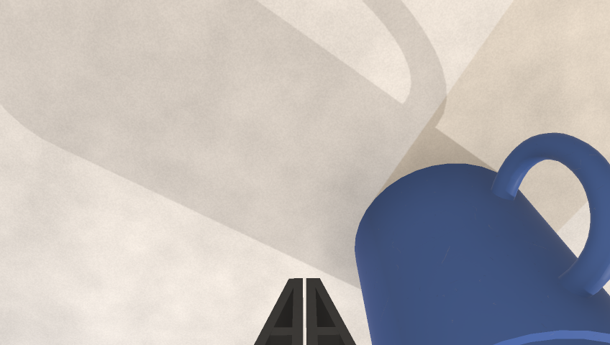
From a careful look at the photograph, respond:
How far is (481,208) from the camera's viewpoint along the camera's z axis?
7.78 inches

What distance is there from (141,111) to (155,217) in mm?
53

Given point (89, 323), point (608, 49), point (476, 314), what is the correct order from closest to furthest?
point (476, 314) → point (608, 49) → point (89, 323)

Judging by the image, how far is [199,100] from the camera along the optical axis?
21.8 cm

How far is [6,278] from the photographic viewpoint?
0.256 m

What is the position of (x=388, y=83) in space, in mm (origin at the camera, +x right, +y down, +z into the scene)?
(35, -38, 217)

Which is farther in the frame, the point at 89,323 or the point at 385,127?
the point at 89,323

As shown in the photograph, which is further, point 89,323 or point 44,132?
point 89,323

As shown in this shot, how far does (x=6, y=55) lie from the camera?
0.208 metres

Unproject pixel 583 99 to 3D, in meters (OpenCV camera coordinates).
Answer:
(0.121, -0.032, 0.223)

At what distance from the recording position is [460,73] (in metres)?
0.216

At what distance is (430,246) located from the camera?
0.613ft

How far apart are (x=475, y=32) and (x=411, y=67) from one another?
29 millimetres

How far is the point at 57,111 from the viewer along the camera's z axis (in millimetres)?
219

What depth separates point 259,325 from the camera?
0.274 metres

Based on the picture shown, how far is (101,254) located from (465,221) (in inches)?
6.77

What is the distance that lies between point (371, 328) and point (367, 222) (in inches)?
2.05

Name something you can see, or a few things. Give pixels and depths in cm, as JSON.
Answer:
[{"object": "mug", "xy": [485, 256], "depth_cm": 17.1}]
